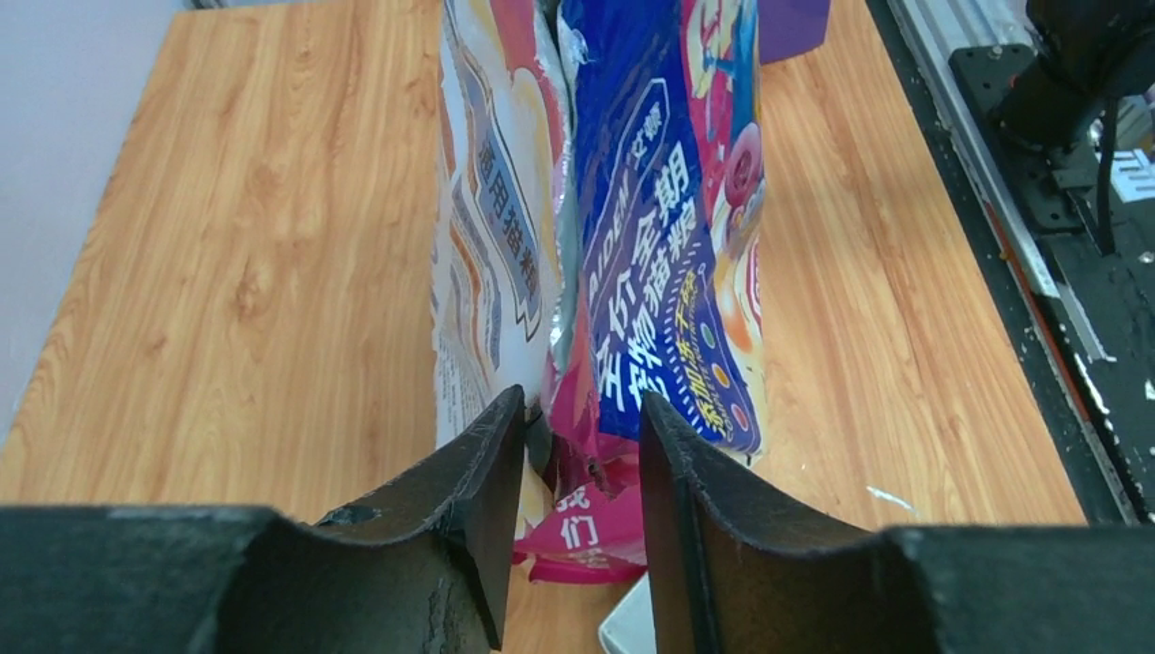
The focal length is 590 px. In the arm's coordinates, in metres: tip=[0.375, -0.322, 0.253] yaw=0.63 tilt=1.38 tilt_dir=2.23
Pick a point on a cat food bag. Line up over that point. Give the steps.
Cat food bag: at (599, 309)
Spot straight below the gripper: (582, 401)
Gap right in the picture ≈ 0.005 m
Gap up in the picture ≈ 0.016 m
Picture right, in the arm's axes = (cos(yaw), sin(yaw)) = (cos(0.63), sin(0.63)) = (0.808, 0.589)
Picture up, in the arm's axes = (-sin(yaw), cos(yaw)) = (-0.589, 0.808)
Move = gap right × picture right + gap up × picture up = 0.005 × (0.808, 0.589) + 0.016 × (-0.589, 0.808) = (-0.005, 0.016) m
Target = tip + move = (0.375, -0.322) + (-0.005, 0.016) = (0.370, -0.306) m
Distance to move = √((-0.005)² + 0.016²) = 0.017 m
Lined up before moving (within 0.02 m)? 0.017 < 0.02, so yes
